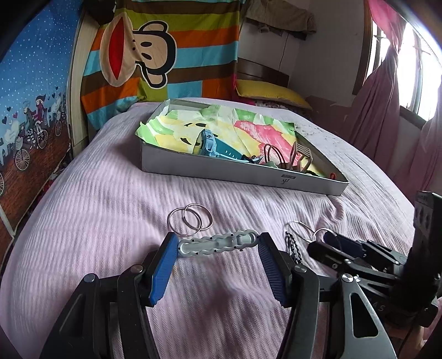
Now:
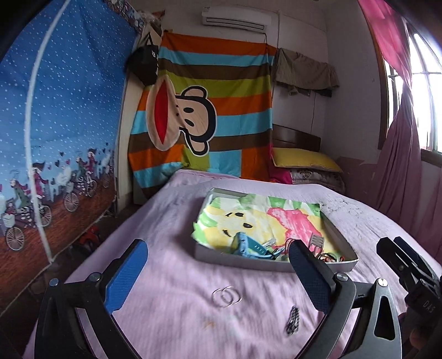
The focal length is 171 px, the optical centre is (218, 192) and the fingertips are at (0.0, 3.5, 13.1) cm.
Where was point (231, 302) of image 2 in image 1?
[198, 228]
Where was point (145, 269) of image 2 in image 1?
[72, 190]
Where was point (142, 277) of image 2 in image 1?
[67, 202]
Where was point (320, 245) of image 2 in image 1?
[308, 155]
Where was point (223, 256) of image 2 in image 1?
[181, 158]
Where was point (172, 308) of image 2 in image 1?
[106, 246]
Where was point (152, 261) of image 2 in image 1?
[81, 178]
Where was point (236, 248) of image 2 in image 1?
[199, 149]
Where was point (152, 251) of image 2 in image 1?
[84, 166]
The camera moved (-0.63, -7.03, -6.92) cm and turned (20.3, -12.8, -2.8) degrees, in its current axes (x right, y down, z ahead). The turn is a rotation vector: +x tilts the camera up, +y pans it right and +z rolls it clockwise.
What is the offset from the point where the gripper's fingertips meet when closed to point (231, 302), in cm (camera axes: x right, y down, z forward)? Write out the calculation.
Same point in image 1: (198, 228)
Lens distortion: too large to triangulate
Depth ~ 19.6 cm
Right of the camera ~ 1.8 cm
Down from the camera ~ 14.9 cm
From the fingertips = (right, down, depth) - fingertips = (1.8, 14.9, 19.6) - (0.0, 3.5, 13.1) = (1.8, 11.4, 6.5) cm
Between the fingers? no
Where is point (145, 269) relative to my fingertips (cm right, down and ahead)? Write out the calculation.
Same point in image 1: (72, 190)
Lens distortion: too large to triangulate
Depth ~ 20.3 cm
Right of the camera ~ -10.1 cm
Down from the camera ~ 10.7 cm
From the fingertips = (right, down, depth) - fingertips = (-10.1, 10.7, 20.3) - (0.0, 3.5, 13.1) = (-10.1, 7.2, 7.2) cm
Between the fingers? no
